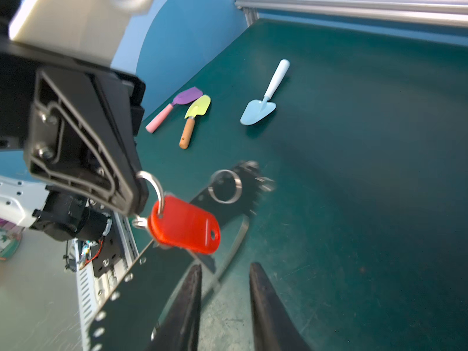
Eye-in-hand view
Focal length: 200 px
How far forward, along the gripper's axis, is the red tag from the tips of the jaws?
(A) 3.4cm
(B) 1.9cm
B

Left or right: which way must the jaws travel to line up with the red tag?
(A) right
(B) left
B

